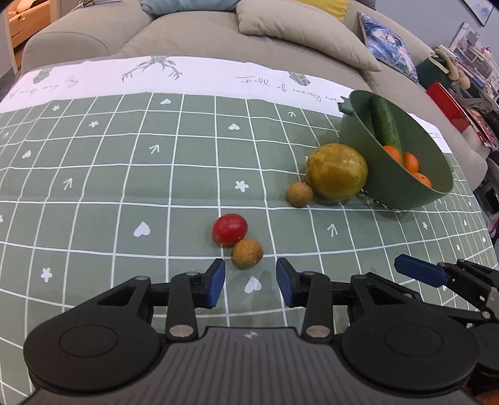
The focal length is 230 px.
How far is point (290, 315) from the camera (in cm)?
18.5
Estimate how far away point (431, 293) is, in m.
0.230
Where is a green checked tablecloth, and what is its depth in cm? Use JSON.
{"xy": [125, 187], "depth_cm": 21.0}
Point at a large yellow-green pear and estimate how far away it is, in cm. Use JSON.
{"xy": [336, 171], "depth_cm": 21.9}
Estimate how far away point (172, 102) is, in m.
0.298
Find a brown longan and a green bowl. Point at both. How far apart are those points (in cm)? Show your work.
Brown longan: at (299, 194), depth ≈ 23.3 cm
Green bowl: at (437, 174), depth ≈ 27.6 cm
Difference across the image ≈ 24.7 cm
Depth difference = 27.6 − 23.3 = 4.3 cm
Distance = √(difference across the image² + depth difference²) = √(24.7² + 4.3²) = 25.1 cm
